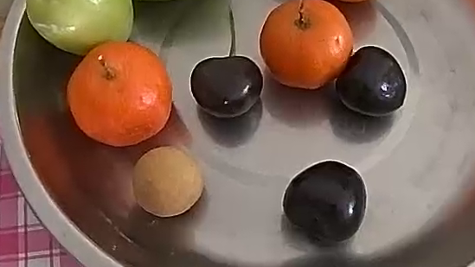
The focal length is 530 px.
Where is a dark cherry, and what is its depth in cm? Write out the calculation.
Location: (324, 202)
Edges: (298, 231), (357, 173)
Size in the image = sqrt((357 - 298)^2 + (231 - 173)^2) = 83 px
Real size ≈ 2.8 cm
Depth = focal length * real size / size in the image = 530 * 2.8 / 83 = 17.9 cm
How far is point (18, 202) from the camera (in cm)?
20.2
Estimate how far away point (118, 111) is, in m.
0.188
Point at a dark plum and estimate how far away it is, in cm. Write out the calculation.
Location: (223, 85)
Edges: (190, 86), (262, 86)
Size in the image = 262 - 190 = 72 px
Real size ≈ 2.7 cm
Depth = focal length * real size / size in the image = 530 * 2.7 / 72 = 19.9 cm
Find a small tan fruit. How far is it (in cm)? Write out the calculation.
Location: (166, 175)
Edges: (132, 181), (202, 181)
Size in the image = 202 - 132 = 70 px
Real size ≈ 2.5 cm
Depth = focal length * real size / size in the image = 530 * 2.5 / 70 = 18.9 cm
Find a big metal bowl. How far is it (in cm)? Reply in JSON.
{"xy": [464, 167], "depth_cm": 19.7}
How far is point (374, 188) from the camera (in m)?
0.196
